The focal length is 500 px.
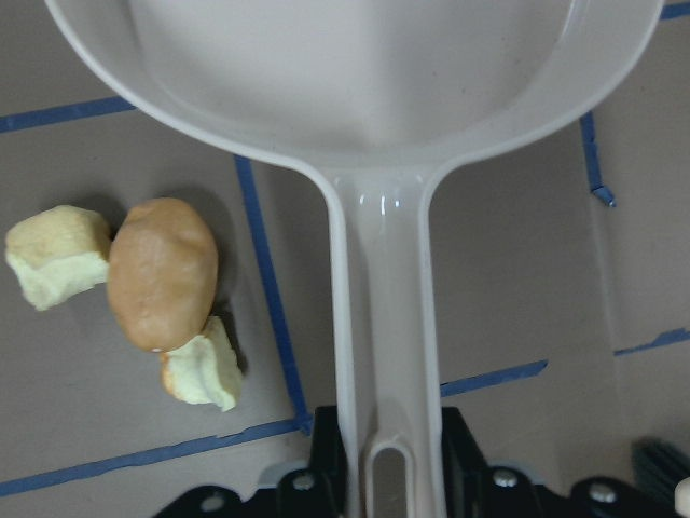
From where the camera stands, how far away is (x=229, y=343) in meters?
0.34

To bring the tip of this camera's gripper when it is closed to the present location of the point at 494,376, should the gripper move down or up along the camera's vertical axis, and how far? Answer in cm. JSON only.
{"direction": "down", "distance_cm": 2.7}

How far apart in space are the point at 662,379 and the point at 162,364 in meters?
0.37

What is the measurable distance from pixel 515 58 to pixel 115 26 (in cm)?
16.0

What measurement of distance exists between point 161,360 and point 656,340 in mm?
364

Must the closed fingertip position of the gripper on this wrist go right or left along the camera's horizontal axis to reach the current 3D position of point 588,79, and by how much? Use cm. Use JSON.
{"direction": "right", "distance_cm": 7.8}

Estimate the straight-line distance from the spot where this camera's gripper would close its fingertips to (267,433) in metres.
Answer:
0.22

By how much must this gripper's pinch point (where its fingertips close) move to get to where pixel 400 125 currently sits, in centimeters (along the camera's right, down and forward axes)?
(1.0, -11.4, 5.0)

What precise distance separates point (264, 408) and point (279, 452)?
0.04 meters

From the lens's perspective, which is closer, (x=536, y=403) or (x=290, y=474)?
(x=290, y=474)

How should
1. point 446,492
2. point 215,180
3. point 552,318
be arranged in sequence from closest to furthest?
1. point 446,492
2. point 215,180
3. point 552,318

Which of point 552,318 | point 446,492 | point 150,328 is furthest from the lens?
point 552,318

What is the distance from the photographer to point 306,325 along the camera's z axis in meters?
0.35

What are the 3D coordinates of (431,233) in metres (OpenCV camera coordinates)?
(0.059, -0.019, 0.354)

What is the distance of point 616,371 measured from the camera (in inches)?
14.83

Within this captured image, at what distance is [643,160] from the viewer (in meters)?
0.36

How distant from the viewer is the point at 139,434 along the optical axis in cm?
35.0

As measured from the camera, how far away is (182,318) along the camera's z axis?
283 millimetres

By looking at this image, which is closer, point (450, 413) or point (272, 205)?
point (450, 413)

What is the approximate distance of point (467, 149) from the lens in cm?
18.3

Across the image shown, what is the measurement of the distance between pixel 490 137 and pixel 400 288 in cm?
7.9

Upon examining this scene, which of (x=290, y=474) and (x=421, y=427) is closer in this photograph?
(x=290, y=474)

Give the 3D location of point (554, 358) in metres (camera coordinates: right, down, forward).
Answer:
(0.153, 0.073, 0.371)

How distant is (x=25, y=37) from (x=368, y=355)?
32.1cm

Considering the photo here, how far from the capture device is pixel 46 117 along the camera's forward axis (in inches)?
12.73

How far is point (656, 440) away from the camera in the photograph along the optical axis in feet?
1.26

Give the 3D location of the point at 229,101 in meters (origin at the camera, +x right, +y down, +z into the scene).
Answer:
(-0.048, -0.065, 0.204)
